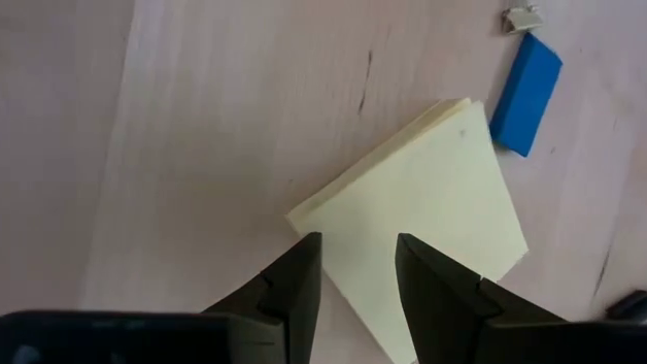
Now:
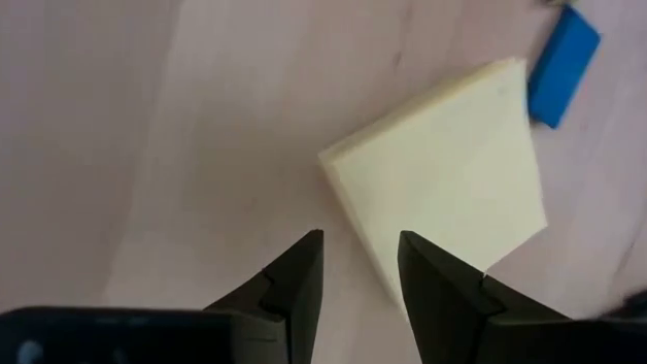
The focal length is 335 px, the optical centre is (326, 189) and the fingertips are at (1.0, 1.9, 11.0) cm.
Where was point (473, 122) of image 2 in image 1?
[445, 163]
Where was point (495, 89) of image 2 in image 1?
[456, 131]
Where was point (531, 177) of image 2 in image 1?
[507, 211]
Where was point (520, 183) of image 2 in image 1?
[498, 217]
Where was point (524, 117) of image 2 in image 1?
[491, 152]
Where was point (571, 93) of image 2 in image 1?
[538, 121]
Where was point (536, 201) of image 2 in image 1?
[515, 228]
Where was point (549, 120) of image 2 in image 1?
[520, 149]
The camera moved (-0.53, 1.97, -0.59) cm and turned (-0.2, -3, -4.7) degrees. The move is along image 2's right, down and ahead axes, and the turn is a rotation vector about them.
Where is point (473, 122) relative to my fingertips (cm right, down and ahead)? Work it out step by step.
Same point in image 1: (445, 163)
Lens distortion: small
Without the rotation = (445, 163) rotated by (0.2, 3, 4.7) degrees = (467, 172)
Parallax in y = 172 - 122 = 50 px
Pixels from centre = 172 - 189 = -17 px
Depth = (focal length × move down - pixels from centre × move ahead) / parallax = (335 × 1.97 - (-17) × (-0.59)) / 50 = (659.95 - 10.03) / 50 = 649.92 / 50 = 13.0 cm
Right of the camera = (x - centre x) × depth / focal length = (473 - 326) × 13.0 / 335 = 5.7 cm
Down from the camera = (y - centre y) × depth / focal length = (122 - 189) × 13.0 / 335 = -2.6 cm
Offset = (right, down, depth) - fingertips = (5.7, -2.6, 13.0) - (1.0, 1.9, 11.0) = (4.7, -4.5, 2.0) cm
Between the fingers? no
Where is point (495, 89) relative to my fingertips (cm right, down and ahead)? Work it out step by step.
Same point in image 1: (456, 131)
Lens distortion: small
Without the rotation = (456, 131) rotated by (0.2, 3, 4.7) degrees = (481, 140)
Parallax in y = 140 - 89 = 51 px
Pixels from centre = 140 - 189 = -49 px
Depth = (focal length × move down - pixels from centre × move ahead) / parallax = (335 × 1.97 - (-49) × (-0.59)) / 51 = (659.95 - 28.91) / 51 = 631.04 / 51 = 12.4 cm
Right of the camera = (x - centre x) × depth / focal length = (495 - 326) × 12.4 / 335 = 6.3 cm
Down from the camera = (y - centre y) × depth / focal length = (89 - 189) × 12.4 / 335 = -3.7 cm
Offset = (right, down, depth) - fingertips = (6.3, -3.7, 12.4) - (1.0, 1.9, 11.0) = (5.3, -5.6, 1.4) cm
Between the fingers? no
